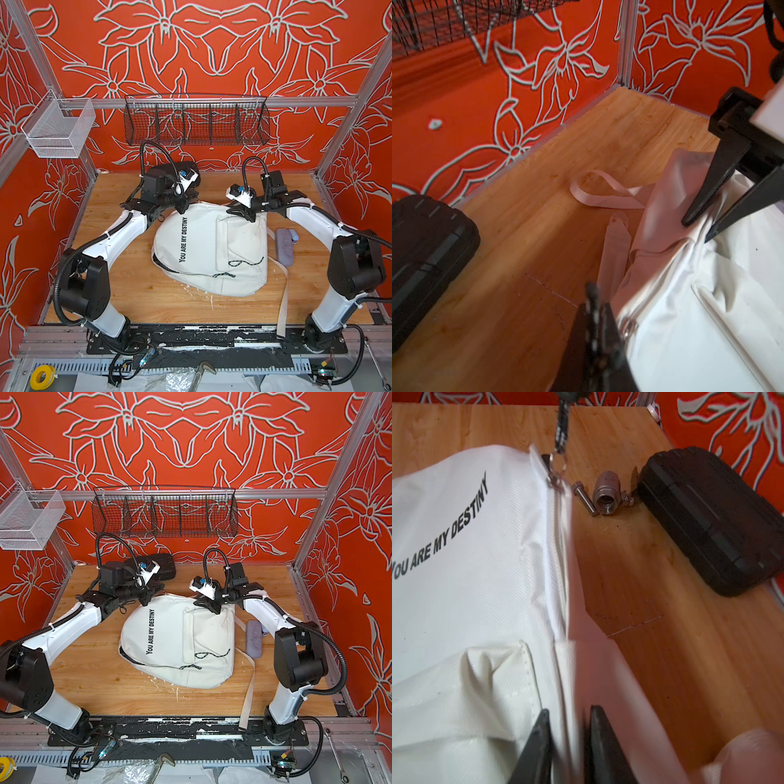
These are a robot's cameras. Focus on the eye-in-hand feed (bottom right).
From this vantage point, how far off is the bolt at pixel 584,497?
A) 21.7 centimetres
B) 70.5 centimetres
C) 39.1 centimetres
C

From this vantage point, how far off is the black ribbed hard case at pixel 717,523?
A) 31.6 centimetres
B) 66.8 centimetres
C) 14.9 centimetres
A

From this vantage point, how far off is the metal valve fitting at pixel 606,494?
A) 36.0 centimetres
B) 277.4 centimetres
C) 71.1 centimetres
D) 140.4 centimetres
A

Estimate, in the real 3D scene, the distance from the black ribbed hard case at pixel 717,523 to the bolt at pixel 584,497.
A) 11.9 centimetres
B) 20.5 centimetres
B

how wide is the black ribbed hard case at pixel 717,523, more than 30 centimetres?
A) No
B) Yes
A

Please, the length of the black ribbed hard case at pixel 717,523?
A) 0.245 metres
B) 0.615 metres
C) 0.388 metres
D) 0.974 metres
A

